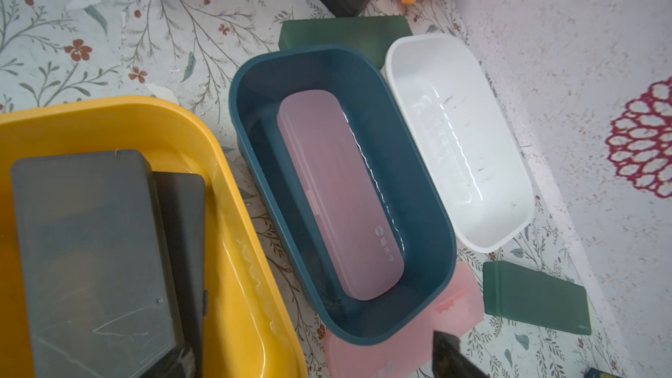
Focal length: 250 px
Straight-line range from the fingertips to the blue bin seen at (x=334, y=68): 262 millimetres.
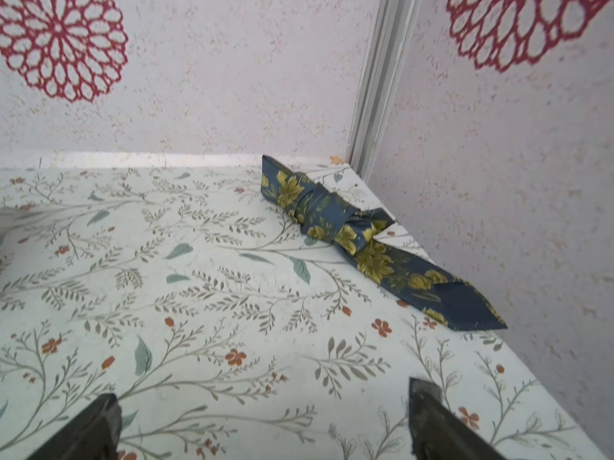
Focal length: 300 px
Straight-line range from the fingertips to the blue floral cloth strip seen at (x=332, y=221): 248 millimetres.
